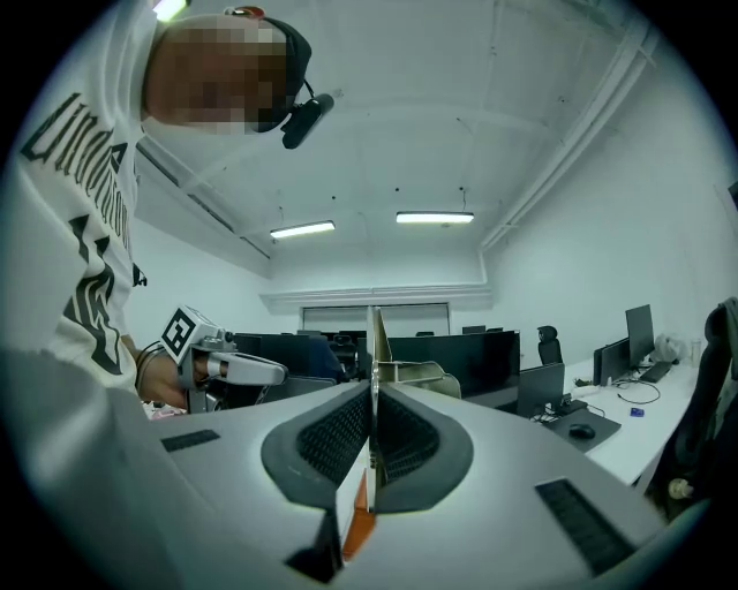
Question: checking depth order, the spot at (452, 189) or the spot at (248, 266) nearer the camera? Answer in a sentence.
Answer: Comparing how far the spot at (452, 189) and the spot at (248, 266) are from the camera, the nearer is the spot at (452, 189).

Question: What's the range from the camera to the spot at (375, 240)? Answer in a sentence.
Answer: The distance from the camera to the spot at (375, 240) is 4.36 metres.

Question: Distance to the spot at (328, 325) exceeds distance to the spot at (303, 145) by how much? Answer in a sentence.
Answer: The range offset of the spot at (328, 325) beyond the spot at (303, 145) is 2.58 metres.

Question: Could you estimate how far the spot at (247, 279) is from the camera? Answer in a sentence.
Answer: The estimated depth of the spot at (247, 279) from the camera is 3.83 metres.

